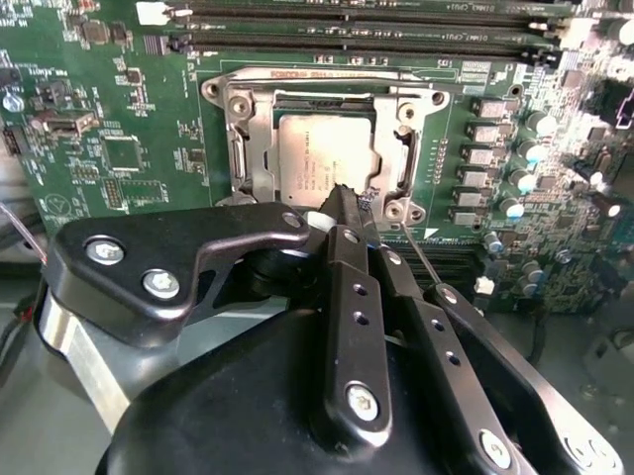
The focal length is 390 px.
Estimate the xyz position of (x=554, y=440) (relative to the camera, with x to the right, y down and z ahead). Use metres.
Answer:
(0.048, 0.041, 0.077)

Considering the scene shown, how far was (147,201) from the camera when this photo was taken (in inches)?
7.53

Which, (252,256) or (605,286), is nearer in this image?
(252,256)

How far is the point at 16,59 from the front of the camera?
15.8 cm

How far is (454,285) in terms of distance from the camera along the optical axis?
212 mm

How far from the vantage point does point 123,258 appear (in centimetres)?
7.2

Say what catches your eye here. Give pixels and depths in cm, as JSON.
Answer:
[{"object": "thin locking lever rod", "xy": [426, 261], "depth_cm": 19.9}, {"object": "cpu cover", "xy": [240, 148], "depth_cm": 16.8}]

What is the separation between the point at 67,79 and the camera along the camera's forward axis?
0.529 ft

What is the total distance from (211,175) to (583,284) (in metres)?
0.21

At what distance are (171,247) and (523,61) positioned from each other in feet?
0.48

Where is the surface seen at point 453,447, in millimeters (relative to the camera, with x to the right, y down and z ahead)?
(23, 36, 66)

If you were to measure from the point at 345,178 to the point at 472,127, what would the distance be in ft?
0.19

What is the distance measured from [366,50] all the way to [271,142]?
0.05 metres

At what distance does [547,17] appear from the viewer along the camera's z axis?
0.14 m

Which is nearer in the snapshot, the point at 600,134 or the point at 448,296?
the point at 448,296

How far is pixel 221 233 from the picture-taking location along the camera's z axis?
9.2cm

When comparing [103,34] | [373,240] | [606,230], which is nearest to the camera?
[373,240]

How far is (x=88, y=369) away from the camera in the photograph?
69mm
